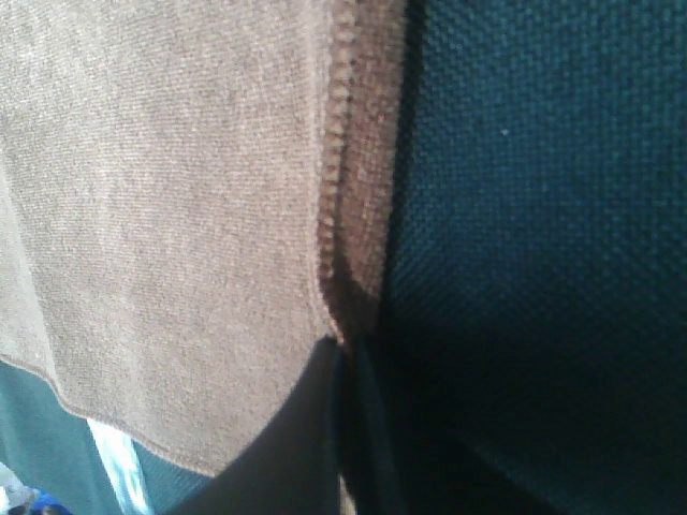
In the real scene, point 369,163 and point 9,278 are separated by 21 cm, point to point.
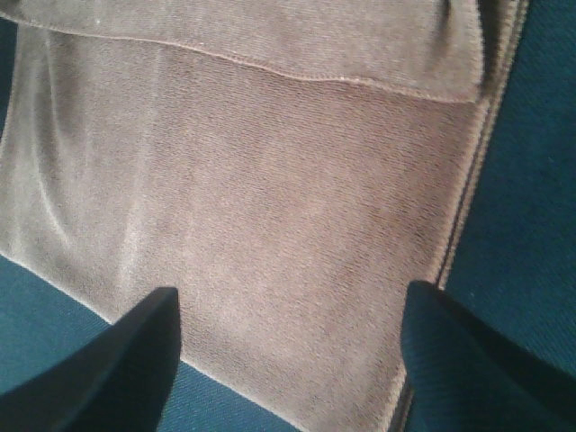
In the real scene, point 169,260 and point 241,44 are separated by 14 cm, point to point.
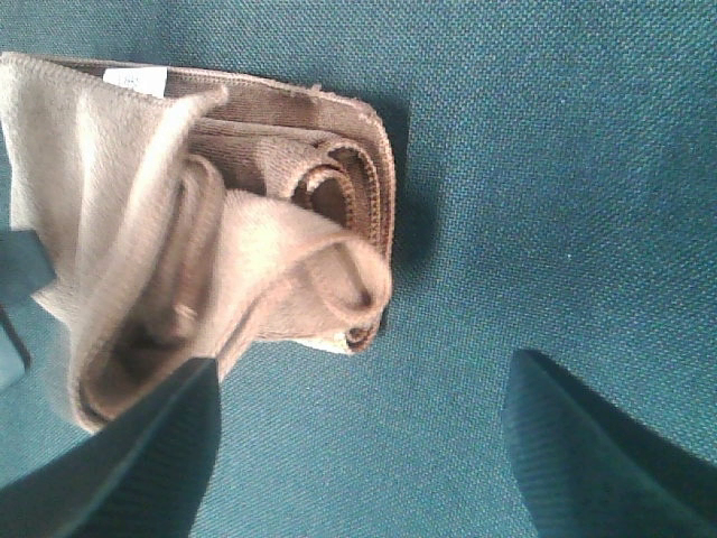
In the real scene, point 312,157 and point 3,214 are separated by 22 cm, point to point.
